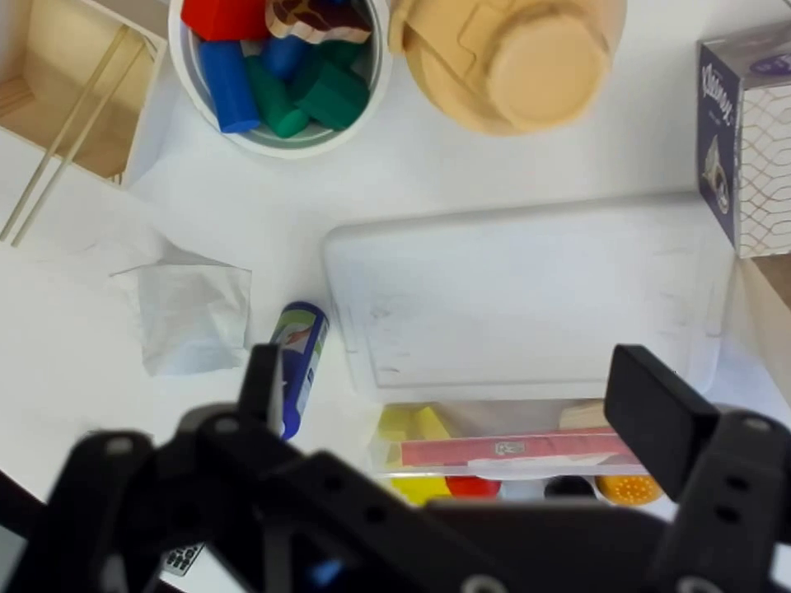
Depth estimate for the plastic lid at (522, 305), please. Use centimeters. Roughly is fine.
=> 54 centimeters
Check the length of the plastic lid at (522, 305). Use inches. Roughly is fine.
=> 13 inches
